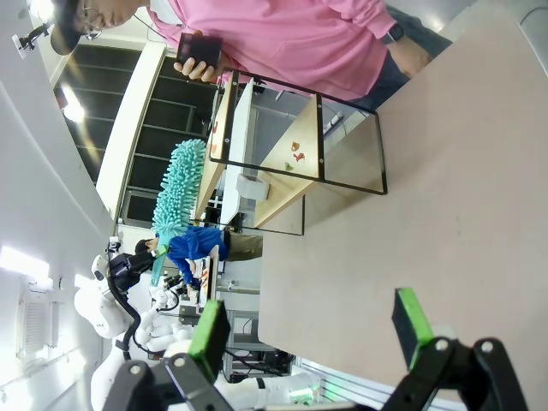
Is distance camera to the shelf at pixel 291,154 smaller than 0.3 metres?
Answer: no
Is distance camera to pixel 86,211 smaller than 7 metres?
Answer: yes
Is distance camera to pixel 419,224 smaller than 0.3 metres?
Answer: no
